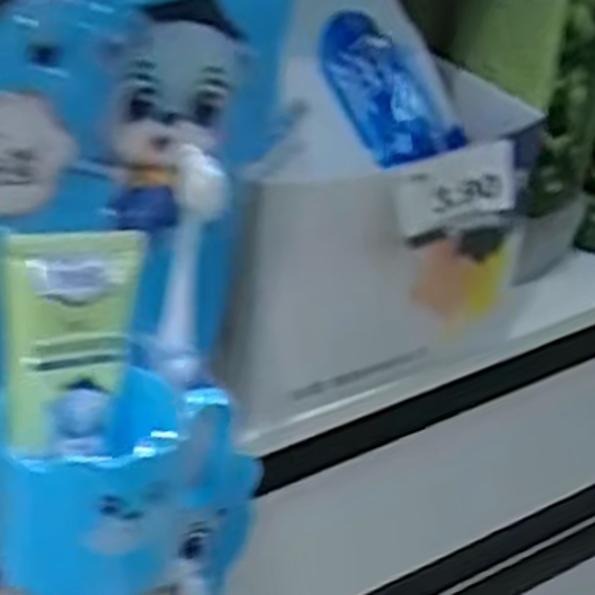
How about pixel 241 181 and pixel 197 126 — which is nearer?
pixel 197 126

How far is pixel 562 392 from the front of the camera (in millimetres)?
665

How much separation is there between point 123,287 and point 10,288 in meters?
0.045

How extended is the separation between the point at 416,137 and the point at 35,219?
0.225 m

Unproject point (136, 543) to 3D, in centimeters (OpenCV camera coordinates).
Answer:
(-5.6, 8.6, 38.0)

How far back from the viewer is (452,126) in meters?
0.549

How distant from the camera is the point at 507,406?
640 mm

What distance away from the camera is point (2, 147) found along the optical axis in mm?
352

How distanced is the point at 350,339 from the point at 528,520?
0.879 feet

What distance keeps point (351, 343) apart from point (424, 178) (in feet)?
0.295

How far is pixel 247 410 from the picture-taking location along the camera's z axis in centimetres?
50.9

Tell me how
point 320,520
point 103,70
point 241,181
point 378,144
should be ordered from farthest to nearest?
1. point 320,520
2. point 378,144
3. point 241,181
4. point 103,70

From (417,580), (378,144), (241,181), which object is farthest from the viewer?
(417,580)

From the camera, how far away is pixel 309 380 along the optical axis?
0.518 metres

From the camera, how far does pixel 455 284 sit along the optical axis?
535 millimetres

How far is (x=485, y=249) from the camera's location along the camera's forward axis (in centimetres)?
53.6

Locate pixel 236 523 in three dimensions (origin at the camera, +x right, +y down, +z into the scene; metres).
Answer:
(-0.030, 0.110, 0.535)

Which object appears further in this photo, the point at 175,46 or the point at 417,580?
the point at 417,580

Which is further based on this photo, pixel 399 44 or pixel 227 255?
pixel 399 44

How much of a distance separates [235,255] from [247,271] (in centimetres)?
1.2

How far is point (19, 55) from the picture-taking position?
13.45 inches

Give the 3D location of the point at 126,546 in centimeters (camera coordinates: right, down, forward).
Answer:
(-5.9, 8.6, 37.8)

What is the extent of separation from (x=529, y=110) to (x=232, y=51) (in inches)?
7.83
